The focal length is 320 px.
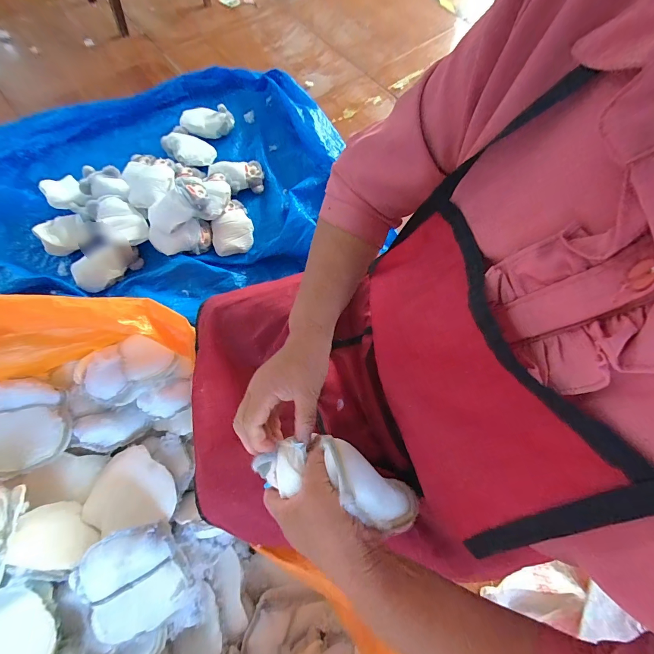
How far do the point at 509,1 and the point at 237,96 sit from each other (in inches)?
47.25

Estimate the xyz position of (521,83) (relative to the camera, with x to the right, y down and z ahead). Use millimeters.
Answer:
(109, -136, 178)

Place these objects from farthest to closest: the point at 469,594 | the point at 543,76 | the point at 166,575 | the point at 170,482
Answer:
the point at 170,482, the point at 166,575, the point at 469,594, the point at 543,76

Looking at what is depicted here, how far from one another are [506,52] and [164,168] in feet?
3.302

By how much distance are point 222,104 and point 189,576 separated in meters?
1.292

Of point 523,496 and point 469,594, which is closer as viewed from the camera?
point 523,496

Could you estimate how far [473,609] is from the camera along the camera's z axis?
24.3 cm

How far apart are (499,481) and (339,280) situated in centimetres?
24.4

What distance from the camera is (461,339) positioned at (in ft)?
0.753

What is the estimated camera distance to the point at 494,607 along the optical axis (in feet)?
0.819

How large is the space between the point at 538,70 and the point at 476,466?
24.0 centimetres

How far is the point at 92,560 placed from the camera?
1.514 feet

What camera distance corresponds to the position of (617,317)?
0.142 meters

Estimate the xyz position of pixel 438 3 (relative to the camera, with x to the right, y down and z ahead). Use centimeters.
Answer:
(53.8, -155.5, 153.9)

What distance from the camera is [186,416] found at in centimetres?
63.8

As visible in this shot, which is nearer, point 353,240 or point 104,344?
point 353,240

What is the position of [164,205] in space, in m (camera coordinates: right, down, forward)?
(-0.440, -0.328, 0.864)

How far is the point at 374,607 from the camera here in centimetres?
23.6

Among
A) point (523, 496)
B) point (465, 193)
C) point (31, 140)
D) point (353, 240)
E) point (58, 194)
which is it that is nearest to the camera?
point (523, 496)

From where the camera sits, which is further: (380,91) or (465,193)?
(380,91)

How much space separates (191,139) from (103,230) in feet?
1.358

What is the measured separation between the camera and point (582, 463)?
6.50 inches

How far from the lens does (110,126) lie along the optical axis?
1.052m
